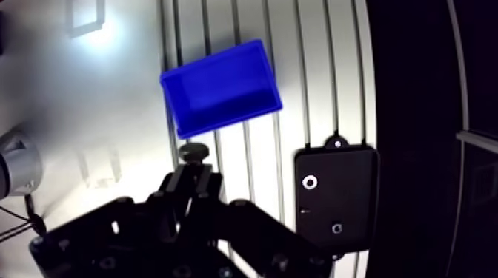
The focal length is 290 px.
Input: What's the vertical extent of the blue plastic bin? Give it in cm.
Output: 6.5 centimetres
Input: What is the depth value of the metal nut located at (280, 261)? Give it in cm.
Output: 9.4 centimetres
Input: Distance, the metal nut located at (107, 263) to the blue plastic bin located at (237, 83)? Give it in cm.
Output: 40.0 centimetres
